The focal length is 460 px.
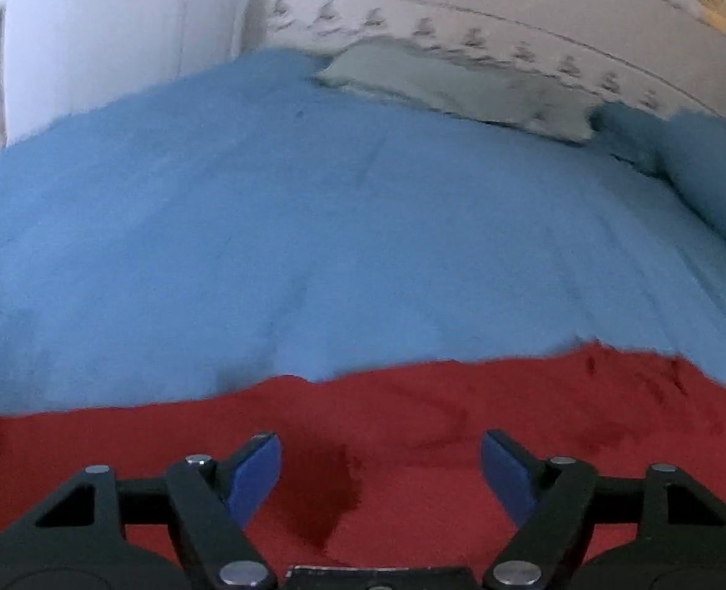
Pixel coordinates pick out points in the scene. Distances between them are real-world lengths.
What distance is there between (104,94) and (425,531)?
101.0cm

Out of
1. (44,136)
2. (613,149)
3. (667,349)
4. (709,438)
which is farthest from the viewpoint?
(613,149)

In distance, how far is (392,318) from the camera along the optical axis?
0.286 meters

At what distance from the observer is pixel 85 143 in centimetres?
44.3

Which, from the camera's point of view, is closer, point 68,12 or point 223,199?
point 223,199

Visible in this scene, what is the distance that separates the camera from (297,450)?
0.191 metres

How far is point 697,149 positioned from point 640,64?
0.532 metres

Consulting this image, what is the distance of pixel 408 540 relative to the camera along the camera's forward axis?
15.6cm

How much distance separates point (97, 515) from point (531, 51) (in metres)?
1.404

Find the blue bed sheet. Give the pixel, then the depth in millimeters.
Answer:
(323, 226), 370 millimeters

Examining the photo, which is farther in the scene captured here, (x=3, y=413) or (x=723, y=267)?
(x=723, y=267)

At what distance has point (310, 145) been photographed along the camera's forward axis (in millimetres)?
539

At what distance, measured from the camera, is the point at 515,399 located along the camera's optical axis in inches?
9.41

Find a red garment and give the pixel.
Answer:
(448, 418)

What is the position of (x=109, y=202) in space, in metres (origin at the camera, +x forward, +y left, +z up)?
(0.344, 0.217, 0.080)

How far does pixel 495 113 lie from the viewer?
0.884m

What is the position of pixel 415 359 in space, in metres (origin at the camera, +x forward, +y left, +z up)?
(0.257, -0.029, -0.036)

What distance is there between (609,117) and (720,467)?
1.141 m

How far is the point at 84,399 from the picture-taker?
188 millimetres

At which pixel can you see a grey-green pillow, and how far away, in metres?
[448, 86], 0.896 metres
